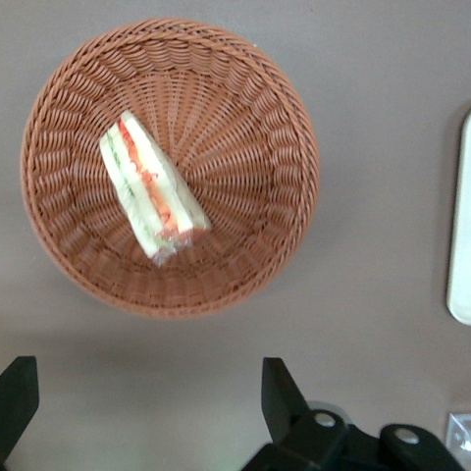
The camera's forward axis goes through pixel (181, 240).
Where does the sandwich lie, in inches, relative to the point between the gripper's closed fingertips? Use camera axes x right, y down, z forward.
(-0.6, -3.7, 6.5)
